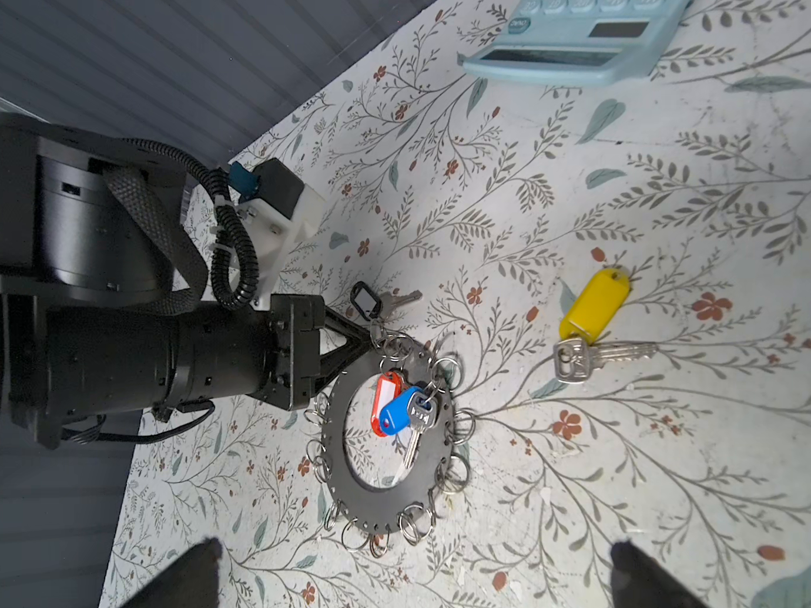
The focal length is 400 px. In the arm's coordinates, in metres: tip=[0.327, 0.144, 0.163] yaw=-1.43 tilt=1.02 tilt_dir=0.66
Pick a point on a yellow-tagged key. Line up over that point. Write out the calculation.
Yellow-tagged key: pixel (596, 302)
Going straight down, the gripper lands at: (594, 528)
Gap right in the picture ≈ 0.022 m
Gap up in the picture ≈ 0.113 m
Picture right, in the arm's axes = (cos(yaw), sin(yaw)) = (cos(-1.43), sin(-1.43)) = (0.140, -0.990)
Picture up, in the arm's axes = (-sin(yaw), cos(yaw)) = (0.990, 0.140)
Move = gap right · picture right + gap up · picture up = 0.022 · (0.140, -0.990) + 0.113 · (0.990, 0.140) = (0.115, -0.006) m
New position = tip + move = (0.327, 0.144) + (0.115, -0.006) = (0.442, 0.138) m
Distance to move = √(0.115² + (-0.006)²) = 0.115 m
Lined up before moving (within 0.02 m)? 0.115 ≥ 0.02, so no
